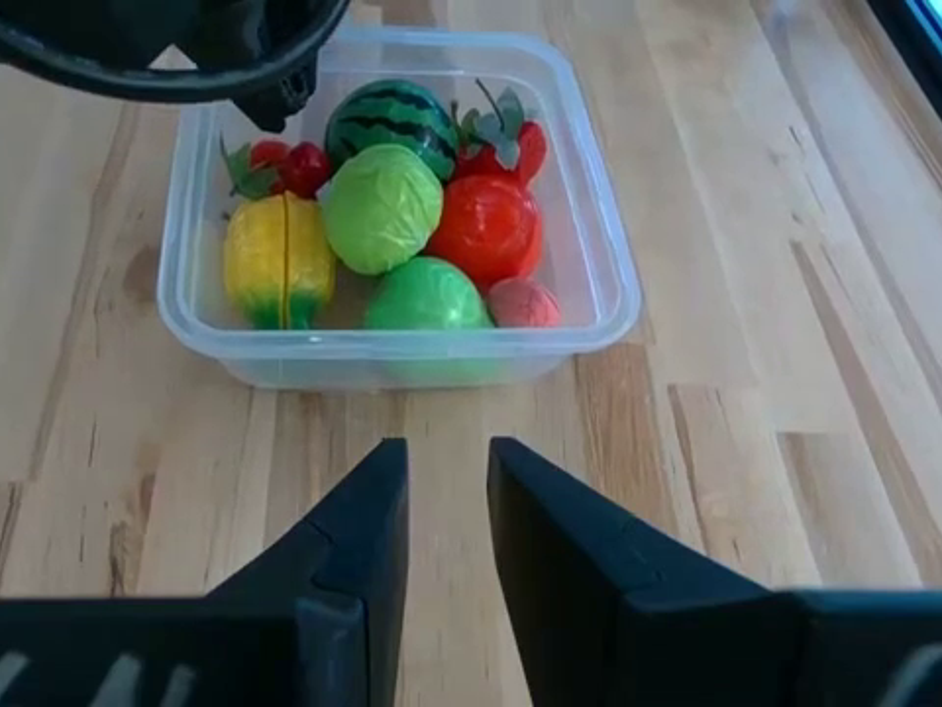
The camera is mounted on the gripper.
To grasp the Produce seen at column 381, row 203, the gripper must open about 4.9 cm.
